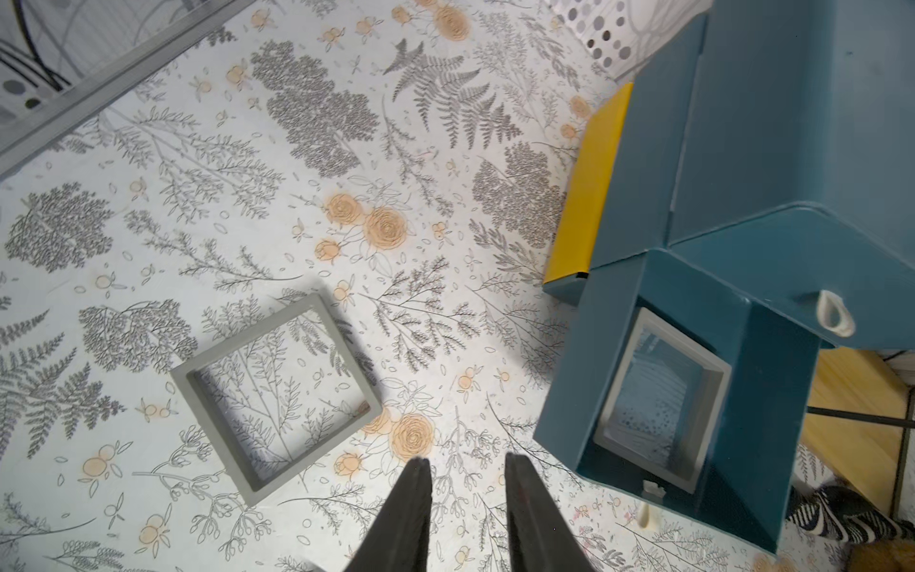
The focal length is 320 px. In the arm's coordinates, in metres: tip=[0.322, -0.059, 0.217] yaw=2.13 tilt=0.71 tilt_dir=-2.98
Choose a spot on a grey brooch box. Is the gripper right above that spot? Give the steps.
Grey brooch box: at (255, 487)
Where the gripper would land: (389, 389)
Error right in the picture ≈ -0.096 m
Error up in the picture ≈ -0.061 m
Picture right, in the arm's axes = (cos(yaw), sin(yaw)) = (cos(2.13), sin(2.13)) = (-0.531, 0.848)
Picture up, in the arm's axes = (-sin(yaw), cos(yaw)) = (-0.848, -0.531)
Move = error right · picture right + error up · picture up = -0.096 · (-0.531, 0.848) + (-0.061) · (-0.848, -0.531) = (0.103, -0.049) m
New position = tip + move = (0.322, -0.059) + (0.103, -0.049) = (0.425, -0.108) m
Distance to move = √(0.103² + (-0.049)²) = 0.114 m
Lined up (within 0.02 m)? 0.114 ≥ 0.02, so no
